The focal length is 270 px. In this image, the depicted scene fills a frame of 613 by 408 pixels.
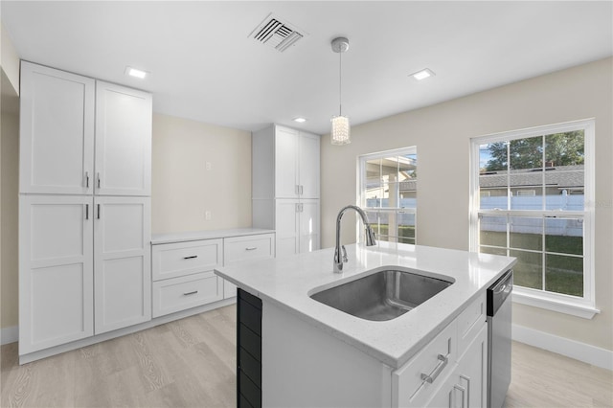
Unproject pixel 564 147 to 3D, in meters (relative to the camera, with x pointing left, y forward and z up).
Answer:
(-2.33, 2.47, 0.51)

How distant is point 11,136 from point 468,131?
4.52 meters

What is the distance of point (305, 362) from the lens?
1.02 metres

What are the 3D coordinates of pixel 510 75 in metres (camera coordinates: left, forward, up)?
(-1.85, 2.47, 1.16)

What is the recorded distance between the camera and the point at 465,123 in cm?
297

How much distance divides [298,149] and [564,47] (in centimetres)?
302

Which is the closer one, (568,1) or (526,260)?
(568,1)

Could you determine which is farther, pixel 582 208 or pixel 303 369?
pixel 582 208

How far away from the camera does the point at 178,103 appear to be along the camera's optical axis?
10.3 ft

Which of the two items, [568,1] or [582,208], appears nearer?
[568,1]

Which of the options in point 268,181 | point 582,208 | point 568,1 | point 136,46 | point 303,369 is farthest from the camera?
point 268,181

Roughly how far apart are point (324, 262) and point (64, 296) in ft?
7.62

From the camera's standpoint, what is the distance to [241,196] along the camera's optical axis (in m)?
4.26

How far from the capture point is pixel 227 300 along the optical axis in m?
3.51

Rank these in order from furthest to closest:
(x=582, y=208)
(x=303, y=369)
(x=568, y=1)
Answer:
(x=582, y=208) > (x=568, y=1) > (x=303, y=369)

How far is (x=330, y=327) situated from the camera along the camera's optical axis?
878 mm

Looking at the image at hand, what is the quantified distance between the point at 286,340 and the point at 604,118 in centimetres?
298

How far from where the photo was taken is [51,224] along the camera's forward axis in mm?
2289

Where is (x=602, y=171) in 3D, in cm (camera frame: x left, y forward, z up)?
(-239, 221, 26)

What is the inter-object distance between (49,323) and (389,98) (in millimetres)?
3808

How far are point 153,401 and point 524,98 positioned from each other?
154 inches

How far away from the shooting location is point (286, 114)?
355 cm

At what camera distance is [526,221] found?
2.68m
